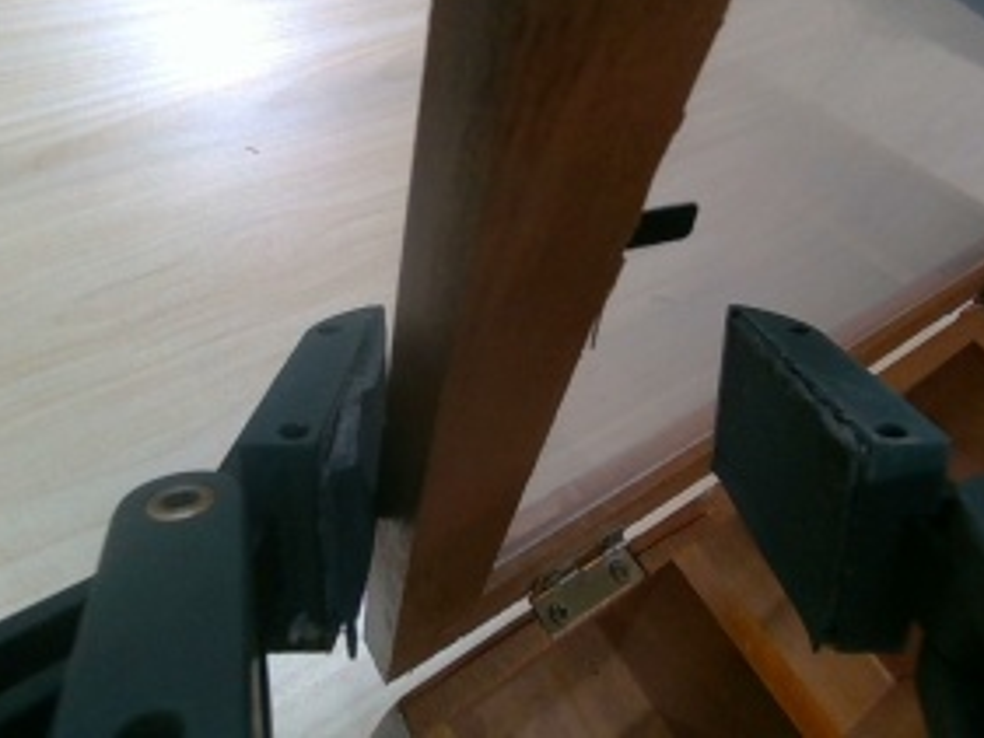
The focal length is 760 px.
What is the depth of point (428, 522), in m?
0.088
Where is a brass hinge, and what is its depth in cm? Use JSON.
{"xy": [579, 589], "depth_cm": 15.2}
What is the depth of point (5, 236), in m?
0.227
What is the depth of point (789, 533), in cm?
7.9
